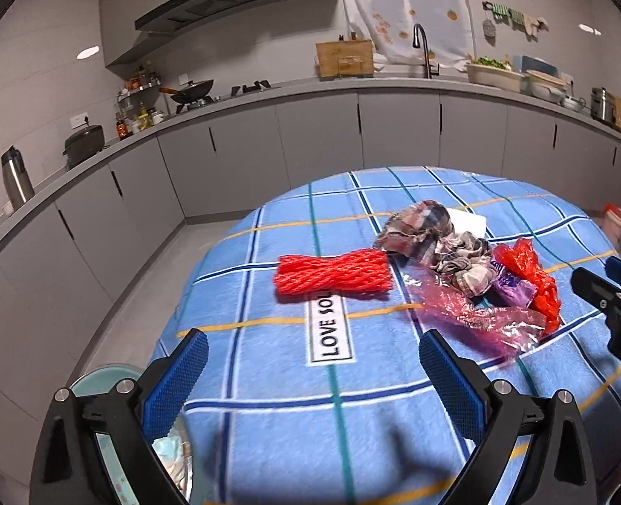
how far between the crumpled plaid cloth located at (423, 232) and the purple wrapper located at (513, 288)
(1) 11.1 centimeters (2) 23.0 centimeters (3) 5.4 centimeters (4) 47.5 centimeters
1
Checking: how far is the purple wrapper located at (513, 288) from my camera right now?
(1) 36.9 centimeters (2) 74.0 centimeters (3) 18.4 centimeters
3
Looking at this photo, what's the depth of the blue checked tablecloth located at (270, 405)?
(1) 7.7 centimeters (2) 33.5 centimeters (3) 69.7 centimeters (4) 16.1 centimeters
4
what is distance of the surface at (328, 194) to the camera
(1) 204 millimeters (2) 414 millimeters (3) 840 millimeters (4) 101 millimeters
2
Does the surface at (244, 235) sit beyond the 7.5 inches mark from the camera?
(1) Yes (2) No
1
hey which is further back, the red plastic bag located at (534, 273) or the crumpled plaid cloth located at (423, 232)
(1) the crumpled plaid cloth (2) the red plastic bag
1
